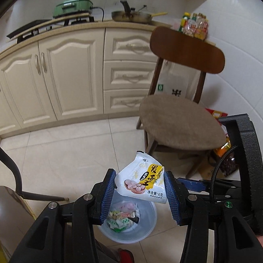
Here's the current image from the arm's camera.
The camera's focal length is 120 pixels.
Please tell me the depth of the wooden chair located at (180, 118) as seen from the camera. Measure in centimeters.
approximately 60.1 cm

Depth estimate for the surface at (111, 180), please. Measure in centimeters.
approximately 10.7 cm

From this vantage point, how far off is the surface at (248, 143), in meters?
approximately 0.088 m

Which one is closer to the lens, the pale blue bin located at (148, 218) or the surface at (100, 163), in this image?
the pale blue bin located at (148, 218)

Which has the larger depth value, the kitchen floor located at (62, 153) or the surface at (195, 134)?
the kitchen floor located at (62, 153)

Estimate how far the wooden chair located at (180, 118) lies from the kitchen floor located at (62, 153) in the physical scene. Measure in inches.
approximately 33.1 in

